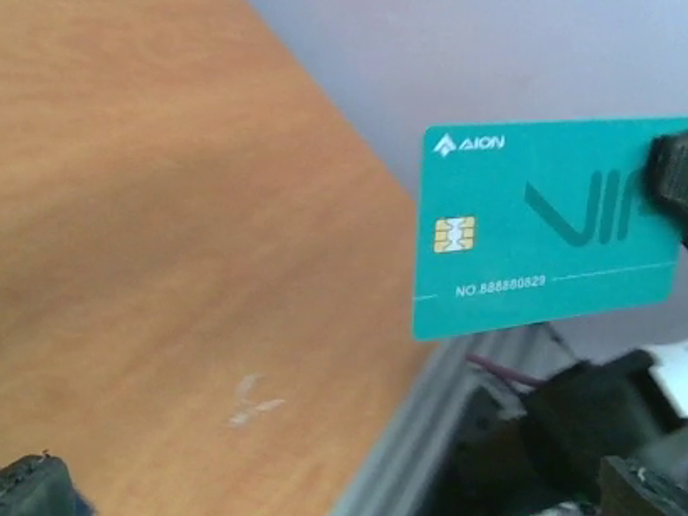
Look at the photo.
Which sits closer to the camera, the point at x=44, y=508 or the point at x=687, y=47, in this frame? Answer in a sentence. The point at x=44, y=508 is nearer.
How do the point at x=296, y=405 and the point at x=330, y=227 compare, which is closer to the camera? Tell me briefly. Looks like the point at x=296, y=405.
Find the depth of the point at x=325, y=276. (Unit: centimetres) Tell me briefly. 49.9 cm from the camera.
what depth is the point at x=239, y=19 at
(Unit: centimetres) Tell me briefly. Estimated at 65.3 cm.
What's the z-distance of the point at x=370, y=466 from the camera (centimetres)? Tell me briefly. Looks like 41.5 cm.
